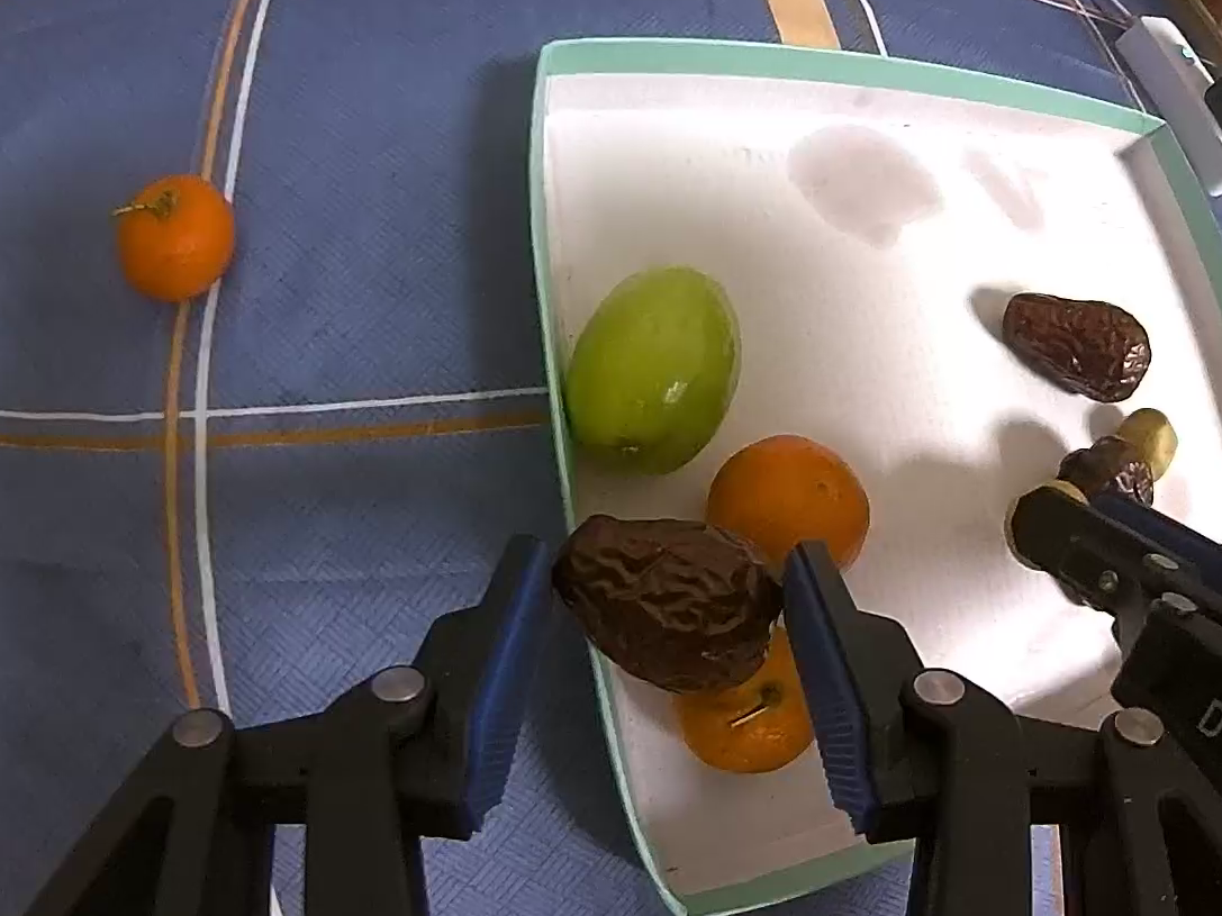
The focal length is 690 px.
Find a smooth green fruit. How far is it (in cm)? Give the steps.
Location: (657, 359)
Endpoints: (615, 466), (694, 270)
Apparent span = sqrt((694 - 615)^2 + (466 - 270)^2) = 211 px
True span ≈ 4.9 cm
Depth = focal length * true span / apparent span = 690 * 4.9 / 211 = 16.0 cm
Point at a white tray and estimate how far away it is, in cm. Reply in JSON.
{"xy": [869, 207], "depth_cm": 22.1}
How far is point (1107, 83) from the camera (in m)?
0.301
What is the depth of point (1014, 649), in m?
0.179
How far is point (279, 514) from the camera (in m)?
0.153
